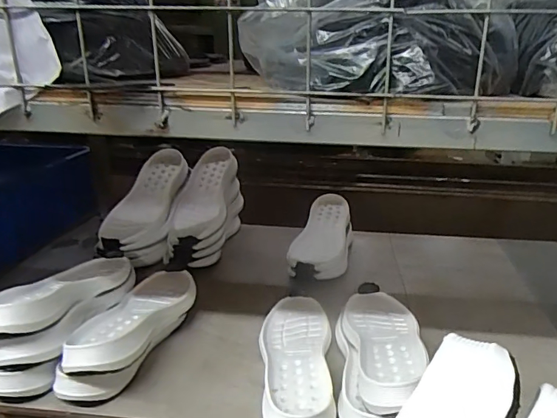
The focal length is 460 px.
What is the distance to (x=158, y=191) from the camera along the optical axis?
3.526ft

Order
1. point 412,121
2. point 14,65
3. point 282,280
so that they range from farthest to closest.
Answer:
point 282,280 > point 14,65 > point 412,121

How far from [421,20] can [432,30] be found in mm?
13

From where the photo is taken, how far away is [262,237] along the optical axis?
1.092 m

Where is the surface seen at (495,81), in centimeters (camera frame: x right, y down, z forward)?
(19.3, -11.3, 39.7)

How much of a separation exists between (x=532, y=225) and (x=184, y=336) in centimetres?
155.8

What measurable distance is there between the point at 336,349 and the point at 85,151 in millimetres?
874

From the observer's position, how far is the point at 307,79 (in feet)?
1.358

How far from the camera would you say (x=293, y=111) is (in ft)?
1.360

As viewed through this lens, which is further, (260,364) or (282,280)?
(282,280)

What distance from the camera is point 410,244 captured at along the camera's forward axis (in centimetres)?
105.7

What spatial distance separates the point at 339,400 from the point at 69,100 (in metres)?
0.458

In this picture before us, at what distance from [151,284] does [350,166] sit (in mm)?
1589

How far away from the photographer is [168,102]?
0.431 m

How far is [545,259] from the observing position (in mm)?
980

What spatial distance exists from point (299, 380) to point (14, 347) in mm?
362

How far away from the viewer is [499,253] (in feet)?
3.340

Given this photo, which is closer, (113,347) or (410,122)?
(410,122)

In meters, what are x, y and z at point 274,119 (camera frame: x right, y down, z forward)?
(-0.003, -0.082, 0.419)

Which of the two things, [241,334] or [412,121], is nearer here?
[412,121]

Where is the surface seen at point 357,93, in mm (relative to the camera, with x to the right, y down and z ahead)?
(68, -99, 392)

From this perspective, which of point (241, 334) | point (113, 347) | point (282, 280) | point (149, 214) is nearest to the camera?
point (113, 347)

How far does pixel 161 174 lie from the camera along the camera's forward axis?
108.7cm
